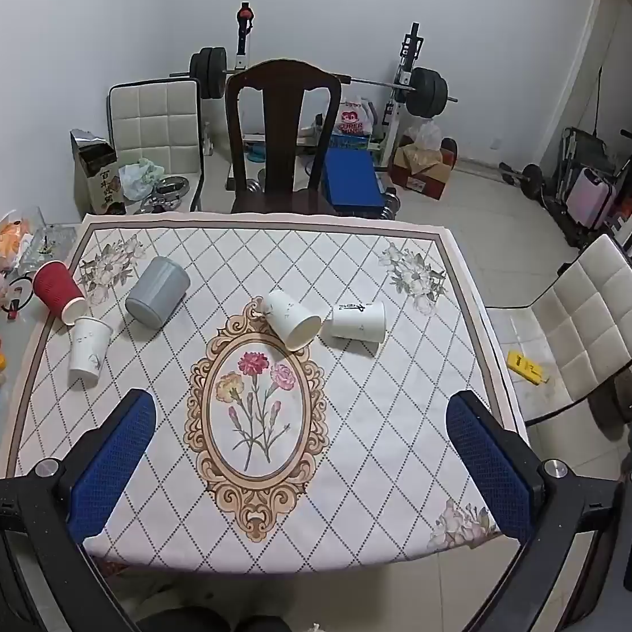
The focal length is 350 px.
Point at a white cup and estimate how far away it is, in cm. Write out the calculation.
Location: (288, 317)
Opposite edges: (271, 292), (310, 341)
Apparent span = √((310 − 271)² + (341 − 292)²) = 63 px
Physical span ≈ 10.4 cm
Distance = focal length × physical span / apparent span = 350 × 10.4 / 63 = 57.8 cm
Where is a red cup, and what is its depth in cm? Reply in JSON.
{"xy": [57, 289], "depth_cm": 52.9}
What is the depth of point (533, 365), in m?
0.935
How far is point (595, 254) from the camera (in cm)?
81.3
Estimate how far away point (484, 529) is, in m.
0.399
